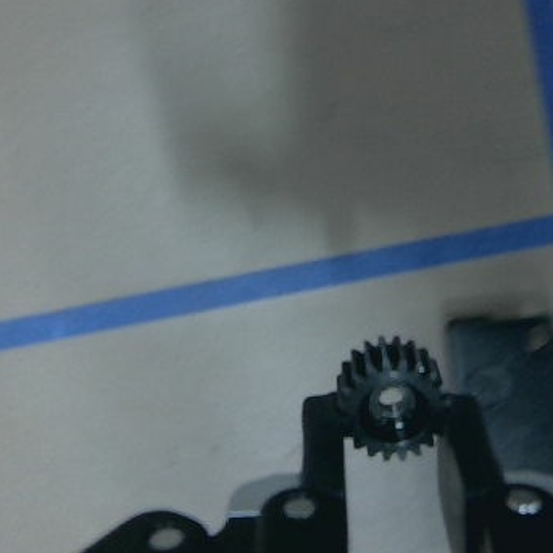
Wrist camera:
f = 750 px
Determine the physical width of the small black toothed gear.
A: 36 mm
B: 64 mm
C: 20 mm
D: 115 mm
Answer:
C
